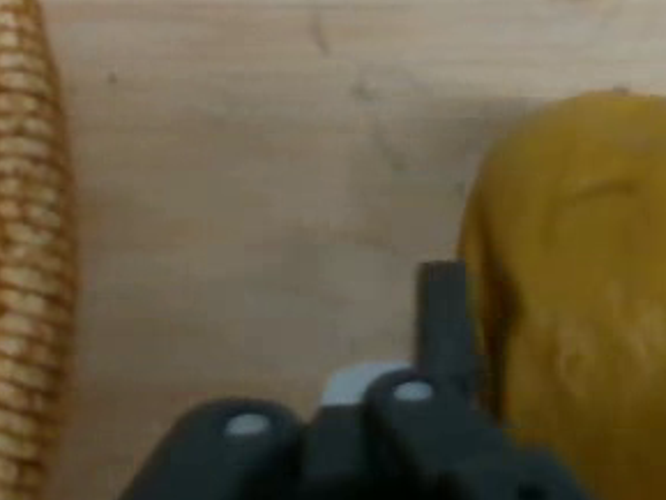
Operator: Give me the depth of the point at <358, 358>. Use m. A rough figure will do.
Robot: The depth is 0.26 m.
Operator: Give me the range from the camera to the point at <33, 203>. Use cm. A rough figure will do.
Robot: Estimated at 19 cm.
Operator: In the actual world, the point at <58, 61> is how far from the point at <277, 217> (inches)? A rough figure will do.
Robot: Just about 2 in.
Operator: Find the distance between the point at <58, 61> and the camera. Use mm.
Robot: Depth: 273 mm.
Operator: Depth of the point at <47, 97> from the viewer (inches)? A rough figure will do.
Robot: The camera is 8 in from the point at <47, 97>.
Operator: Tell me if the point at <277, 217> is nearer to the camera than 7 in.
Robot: No
